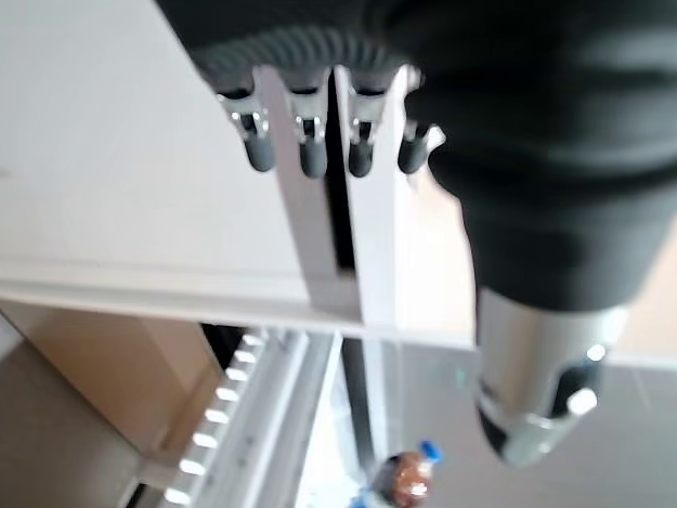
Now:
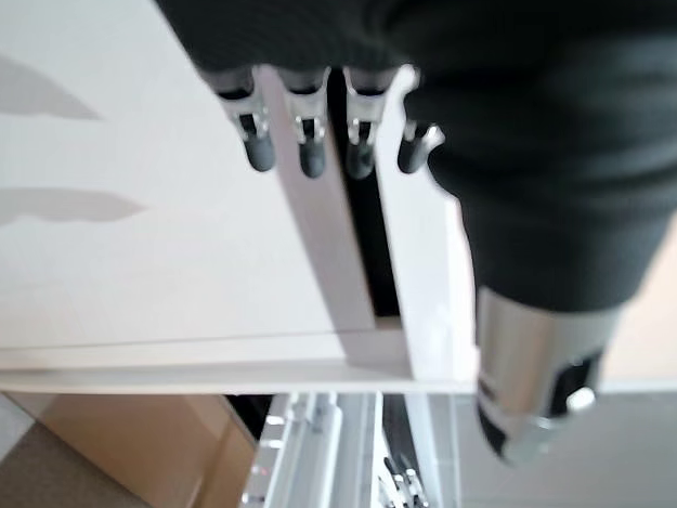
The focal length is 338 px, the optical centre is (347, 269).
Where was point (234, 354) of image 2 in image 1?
[214, 288]
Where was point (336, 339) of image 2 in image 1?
[303, 284]
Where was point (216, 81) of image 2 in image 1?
on the gripper
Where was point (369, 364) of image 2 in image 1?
[329, 309]
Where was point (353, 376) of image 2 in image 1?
[314, 316]
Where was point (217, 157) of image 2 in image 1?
[211, 108]
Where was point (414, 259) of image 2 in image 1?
[367, 218]
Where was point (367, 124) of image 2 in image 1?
on the gripper
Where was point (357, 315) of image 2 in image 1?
[323, 266]
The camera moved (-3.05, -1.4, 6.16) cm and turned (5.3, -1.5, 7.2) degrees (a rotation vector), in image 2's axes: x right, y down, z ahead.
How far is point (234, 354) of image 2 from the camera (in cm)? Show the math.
Same point in image 1: (214, 288)
Lens distortion: small
Corrected for the turn = (214, 288) rotated by (-5.3, 1.5, -7.2) degrees = (228, 335)
Shift in y = 335 - 354 = -19 px
Pixels from centre = 335 - 269 = 66 px
Depth = (focal length · move down - pixels from centre · move ahead) / shift = (338 · (-1.4) - 66 · 6.16) / (-19) = (-473.2 - 406.56) / (-19) = -879.76 / (-19) = 46.3 cm
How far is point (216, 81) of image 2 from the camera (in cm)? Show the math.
Same point in image 1: it moves with the camera, so can't triangulate
Estimated depth ≈ 10.3 cm
